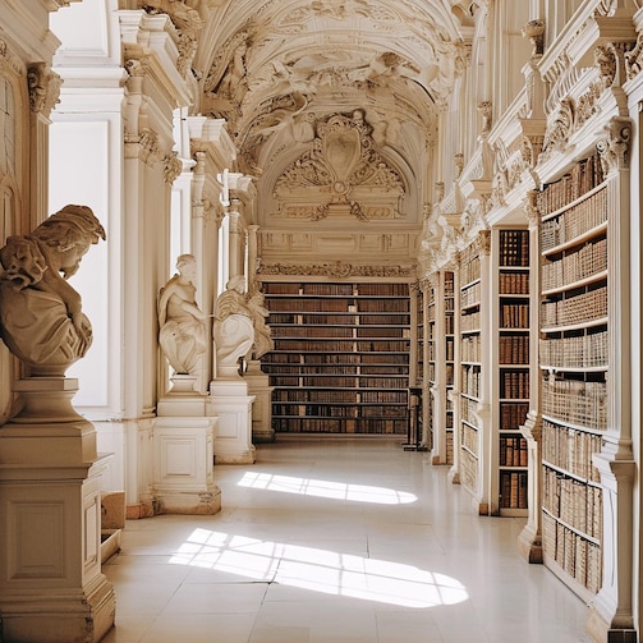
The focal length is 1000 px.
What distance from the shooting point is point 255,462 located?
632 inches

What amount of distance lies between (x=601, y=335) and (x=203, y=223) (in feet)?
31.1

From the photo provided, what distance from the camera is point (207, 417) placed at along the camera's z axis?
11.0 m

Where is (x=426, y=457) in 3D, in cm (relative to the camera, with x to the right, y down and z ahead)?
(176, 228, 1691)

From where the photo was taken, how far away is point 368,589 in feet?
23.6

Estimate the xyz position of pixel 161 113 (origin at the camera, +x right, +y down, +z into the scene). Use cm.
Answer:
(-175, -228, 1099)

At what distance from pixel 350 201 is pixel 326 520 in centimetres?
1321

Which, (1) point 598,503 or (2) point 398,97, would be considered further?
(2) point 398,97

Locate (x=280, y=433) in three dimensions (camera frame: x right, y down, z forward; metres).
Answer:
(-0.87, 2.40, 21.49)

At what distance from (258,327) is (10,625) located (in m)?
14.0

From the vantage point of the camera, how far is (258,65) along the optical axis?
18.4 meters

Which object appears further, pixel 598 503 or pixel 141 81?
pixel 141 81

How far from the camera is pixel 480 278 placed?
11.2m

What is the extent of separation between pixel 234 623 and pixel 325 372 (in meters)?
15.6

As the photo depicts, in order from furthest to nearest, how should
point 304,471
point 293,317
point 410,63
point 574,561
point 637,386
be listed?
point 293,317 → point 410,63 → point 304,471 → point 574,561 → point 637,386

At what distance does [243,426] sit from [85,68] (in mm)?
7538

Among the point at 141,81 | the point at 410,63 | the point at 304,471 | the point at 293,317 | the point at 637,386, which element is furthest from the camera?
the point at 293,317

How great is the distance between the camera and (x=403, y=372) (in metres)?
21.8

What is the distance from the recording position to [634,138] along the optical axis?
5704 mm

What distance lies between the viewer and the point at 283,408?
21843mm

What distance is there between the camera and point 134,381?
400 inches

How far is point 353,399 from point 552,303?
14048 mm

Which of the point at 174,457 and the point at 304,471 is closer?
the point at 174,457
